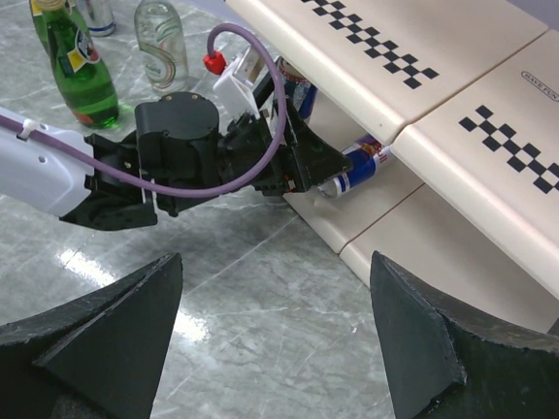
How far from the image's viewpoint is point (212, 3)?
72.1 cm

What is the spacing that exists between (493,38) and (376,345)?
0.349m

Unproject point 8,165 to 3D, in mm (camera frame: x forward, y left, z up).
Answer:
(292, 206, 33)

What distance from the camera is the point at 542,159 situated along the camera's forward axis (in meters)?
0.297

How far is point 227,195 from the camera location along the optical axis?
20.60 inches

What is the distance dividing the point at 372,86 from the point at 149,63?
37.3cm

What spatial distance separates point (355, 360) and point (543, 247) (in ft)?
0.797

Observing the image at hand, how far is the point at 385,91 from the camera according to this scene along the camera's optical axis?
12.60 inches

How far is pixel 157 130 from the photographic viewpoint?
1.064 ft

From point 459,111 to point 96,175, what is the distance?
1.038 feet

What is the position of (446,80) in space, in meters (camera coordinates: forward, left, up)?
(0.334, -0.148, 0.114)

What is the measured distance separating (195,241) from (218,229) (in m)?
0.033

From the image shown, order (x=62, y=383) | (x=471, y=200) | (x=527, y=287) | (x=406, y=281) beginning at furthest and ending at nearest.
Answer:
(x=527, y=287)
(x=471, y=200)
(x=406, y=281)
(x=62, y=383)

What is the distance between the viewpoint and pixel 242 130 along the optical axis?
0.363 metres

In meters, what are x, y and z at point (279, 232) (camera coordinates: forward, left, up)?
(0.500, 0.000, -0.030)

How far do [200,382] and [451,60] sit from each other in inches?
16.01

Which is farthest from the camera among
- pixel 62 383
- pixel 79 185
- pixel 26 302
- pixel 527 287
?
pixel 527 287

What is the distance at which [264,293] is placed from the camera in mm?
457

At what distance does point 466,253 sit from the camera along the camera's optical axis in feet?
1.562

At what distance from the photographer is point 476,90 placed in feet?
1.087

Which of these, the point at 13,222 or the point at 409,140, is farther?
the point at 13,222

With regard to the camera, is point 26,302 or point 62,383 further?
point 26,302

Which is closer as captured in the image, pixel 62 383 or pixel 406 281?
pixel 62 383
